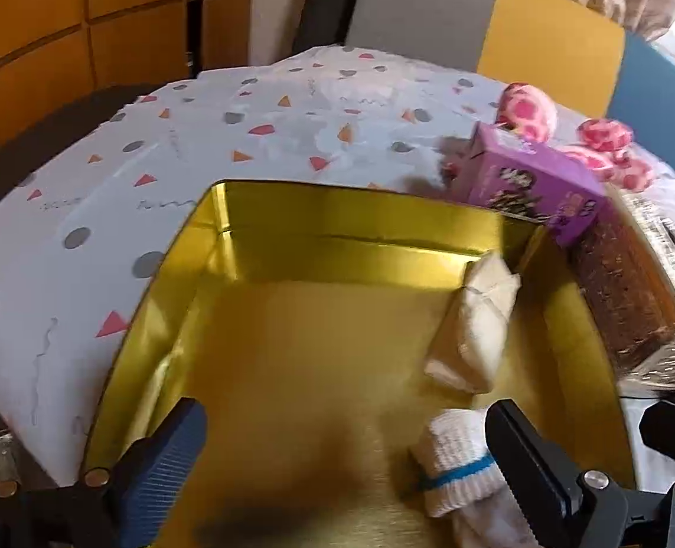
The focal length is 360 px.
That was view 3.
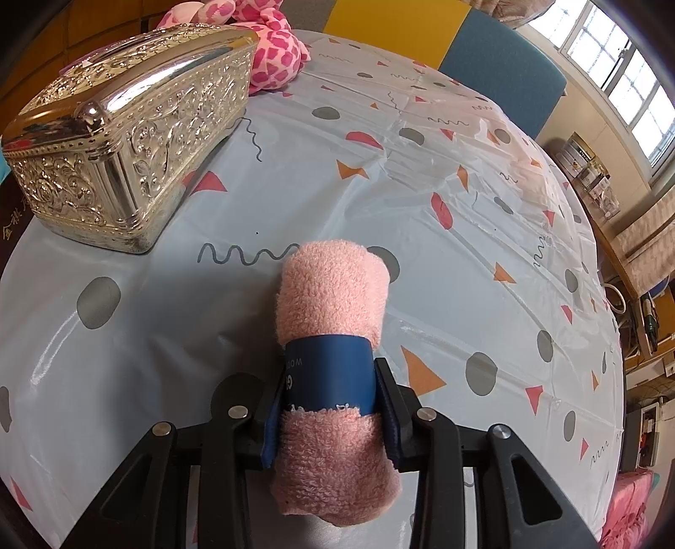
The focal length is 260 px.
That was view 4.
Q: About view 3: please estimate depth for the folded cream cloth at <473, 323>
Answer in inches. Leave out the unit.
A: 8.1
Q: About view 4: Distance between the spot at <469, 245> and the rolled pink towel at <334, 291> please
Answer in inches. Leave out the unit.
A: 5.9
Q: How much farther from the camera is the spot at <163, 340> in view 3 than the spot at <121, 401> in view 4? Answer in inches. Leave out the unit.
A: 4.7
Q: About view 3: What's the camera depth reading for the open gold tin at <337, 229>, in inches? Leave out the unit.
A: 11.4
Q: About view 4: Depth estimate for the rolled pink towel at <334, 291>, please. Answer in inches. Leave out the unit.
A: 4.0
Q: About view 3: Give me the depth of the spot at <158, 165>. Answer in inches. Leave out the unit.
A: 14.6
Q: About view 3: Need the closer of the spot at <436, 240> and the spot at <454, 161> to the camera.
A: spot at <436, 240>
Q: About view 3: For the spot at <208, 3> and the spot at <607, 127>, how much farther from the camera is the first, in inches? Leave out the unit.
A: 22.8
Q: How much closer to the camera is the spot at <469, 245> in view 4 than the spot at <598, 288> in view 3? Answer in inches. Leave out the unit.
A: 2.0
